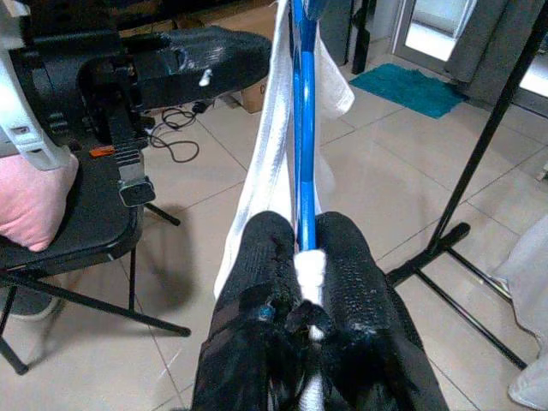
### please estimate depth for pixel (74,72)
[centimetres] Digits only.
13

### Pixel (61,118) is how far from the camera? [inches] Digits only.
5

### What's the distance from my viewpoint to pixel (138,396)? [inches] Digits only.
33

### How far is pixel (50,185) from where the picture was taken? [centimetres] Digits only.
70

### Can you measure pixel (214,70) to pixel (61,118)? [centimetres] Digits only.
7

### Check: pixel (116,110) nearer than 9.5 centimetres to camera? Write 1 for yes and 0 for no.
0

